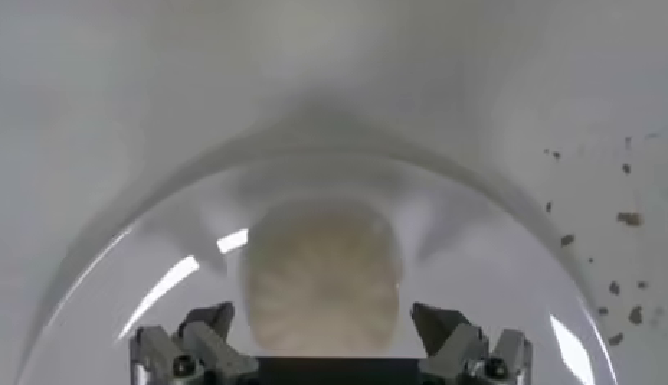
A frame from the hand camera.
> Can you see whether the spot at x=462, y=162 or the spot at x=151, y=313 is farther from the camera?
The spot at x=462, y=162.
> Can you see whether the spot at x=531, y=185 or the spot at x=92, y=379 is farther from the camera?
The spot at x=531, y=185.
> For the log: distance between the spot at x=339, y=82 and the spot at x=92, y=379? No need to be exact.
20 cm.
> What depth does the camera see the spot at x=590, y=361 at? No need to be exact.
26 cm.
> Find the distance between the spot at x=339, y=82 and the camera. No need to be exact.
27 cm.
